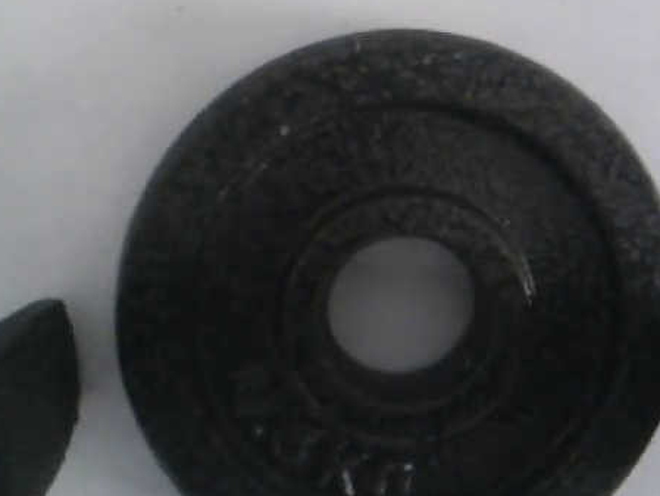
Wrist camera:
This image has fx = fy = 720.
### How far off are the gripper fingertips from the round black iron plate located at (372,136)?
The distance separating the round black iron plate located at (372,136) from the fingertips is 3.7 centimetres.

